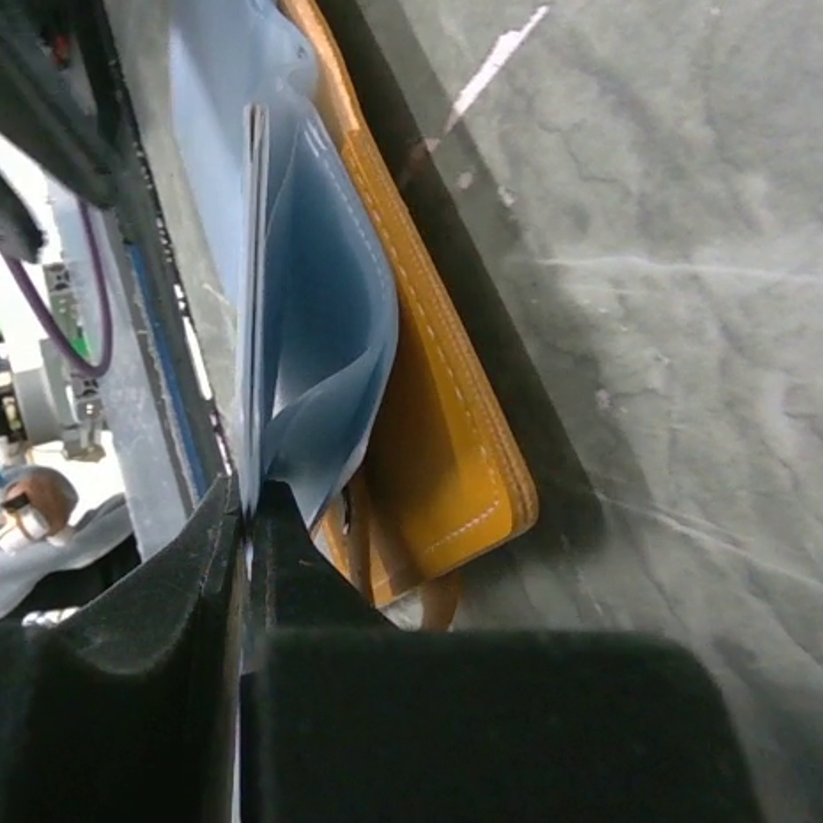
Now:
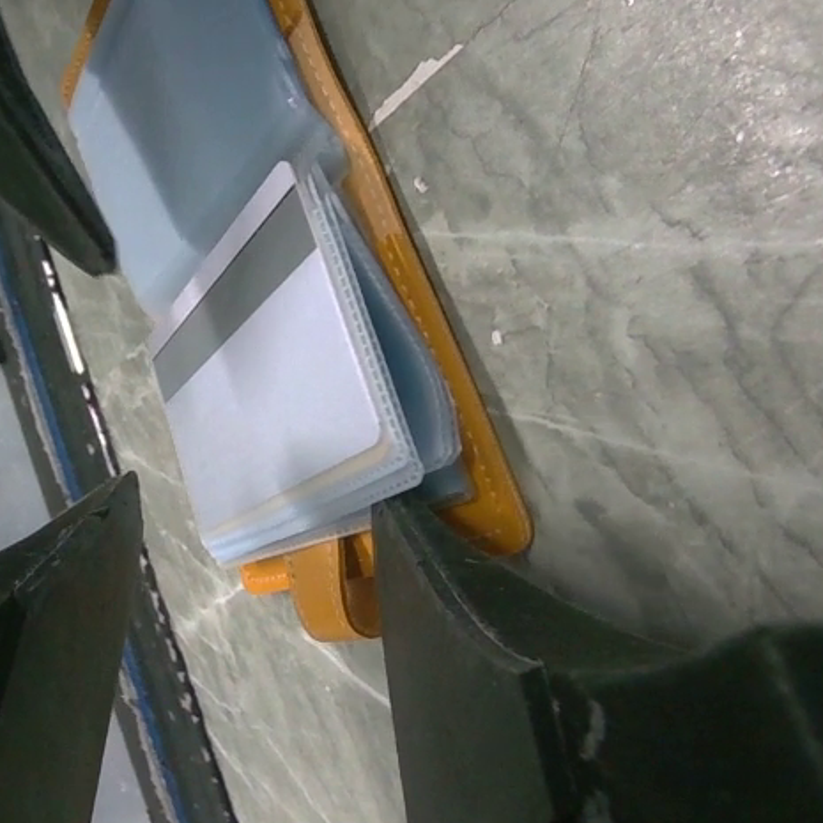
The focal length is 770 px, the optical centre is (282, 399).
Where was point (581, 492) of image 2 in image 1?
[721, 627]
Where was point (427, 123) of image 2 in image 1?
[510, 115]
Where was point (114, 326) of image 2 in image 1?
[230, 353]
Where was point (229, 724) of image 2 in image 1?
hidden
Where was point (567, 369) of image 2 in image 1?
[697, 452]
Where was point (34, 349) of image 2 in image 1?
[173, 372]
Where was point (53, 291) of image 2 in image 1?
[184, 314]
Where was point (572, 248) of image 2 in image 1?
[699, 282]
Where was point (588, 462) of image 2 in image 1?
[730, 587]
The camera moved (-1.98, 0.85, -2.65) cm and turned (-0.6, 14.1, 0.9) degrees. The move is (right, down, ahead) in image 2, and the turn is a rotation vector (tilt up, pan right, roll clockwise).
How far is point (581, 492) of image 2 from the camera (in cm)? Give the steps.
In image 1: (721, 627)
Lens distortion: small
Corrected for the turn = (721, 627) rotated by (0.6, -14.1, -0.9) degrees = (499, 591)
Disparity in y = 591 - 492 = 99 px
Pixels from centre = 591 - 399 = 192 px
Depth = (focal length * move down - pixels from centre * move ahead) / disparity = (770 * 0.85 - 192 * (-2.65)) / 99 = (654.5 - (-508.8)) / 99 = 1163.3 / 99 = 11.8 cm
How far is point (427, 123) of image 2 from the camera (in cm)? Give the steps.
In image 1: (510, 115)
Lens distortion: small
Corrected for the turn = (510, 115) rotated by (0.6, -14.1, -0.9) degrees = (310, 115)
Disparity in x = 310 - 427 = -117 px
Pixels from centre = 310 - 282 = 28 px
Depth = (focal length * move right - pixels from centre * move ahead) / disparity = (770 * (-1.98) - 28 * (-2.65)) / (-117) = (-1524.6 - (-74.2)) / (-117) = -1450.4 / (-117) = 12.4 cm
